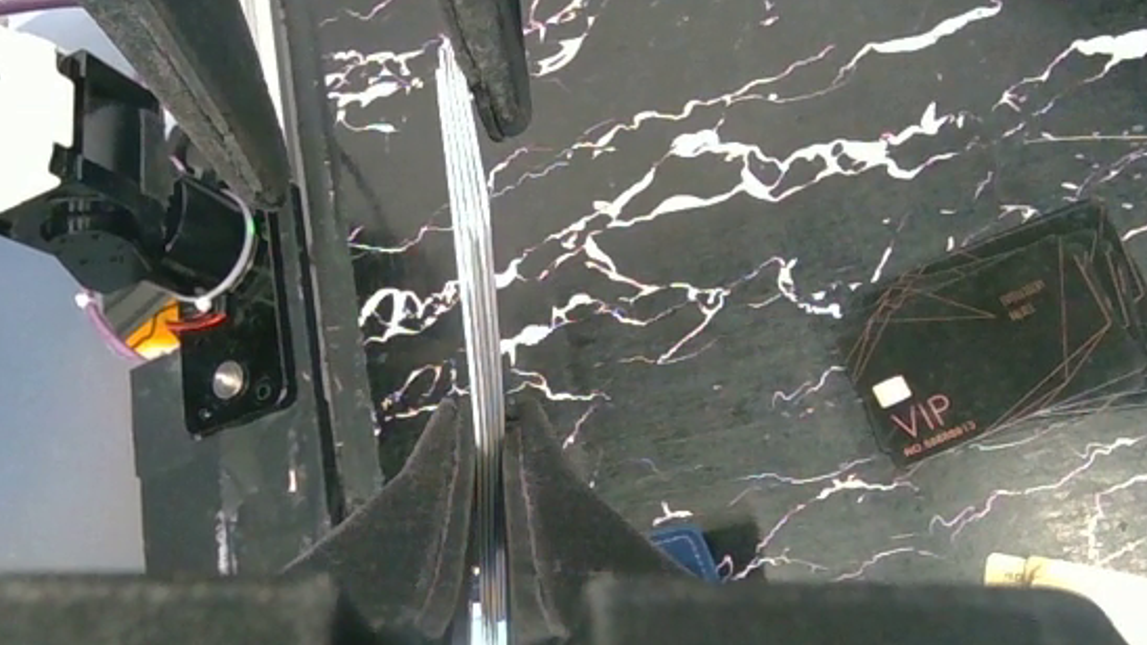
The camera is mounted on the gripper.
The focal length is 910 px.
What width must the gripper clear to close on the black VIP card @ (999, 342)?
6.4 centimeters
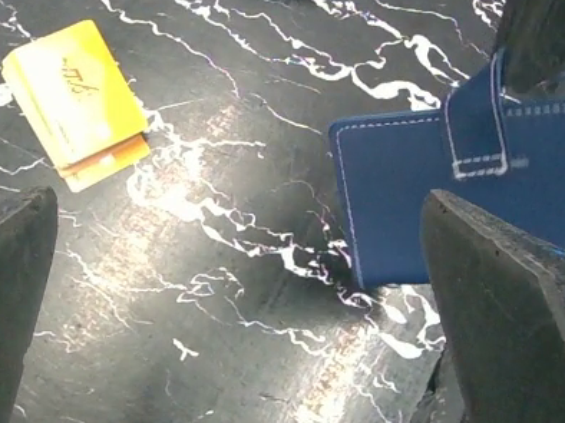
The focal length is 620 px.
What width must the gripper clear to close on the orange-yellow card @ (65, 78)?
6.4 centimeters
